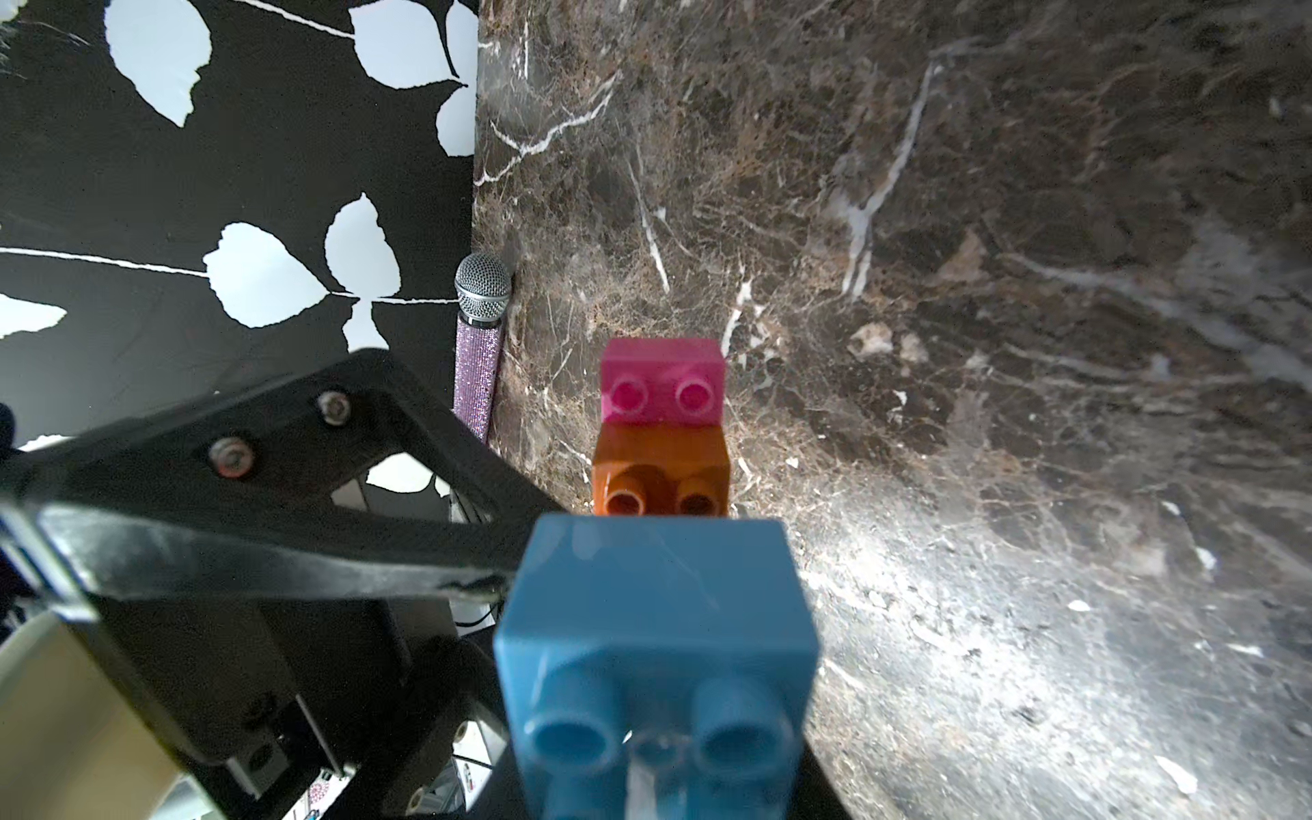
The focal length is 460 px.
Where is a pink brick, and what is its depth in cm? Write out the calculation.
Location: (663, 377)
Edge pixels: (600, 382), (723, 382)
Apparent size = 723 - 600 = 123 px
True size ≈ 3.0 cm
Distance from the camera = focal length * true size / apparent size = 460 * 3.0 / 123 = 11.2 cm
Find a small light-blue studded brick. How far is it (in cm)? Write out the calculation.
Location: (635, 636)
Edge pixels: (498, 667), (815, 667)
Apparent size = 815 - 498 = 317 px
True size ≈ 3.2 cm
Distance from the camera = focal length * true size / apparent size = 460 * 3.2 / 317 = 4.6 cm
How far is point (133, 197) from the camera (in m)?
0.410
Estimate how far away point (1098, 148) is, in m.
0.122
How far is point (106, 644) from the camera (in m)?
0.082
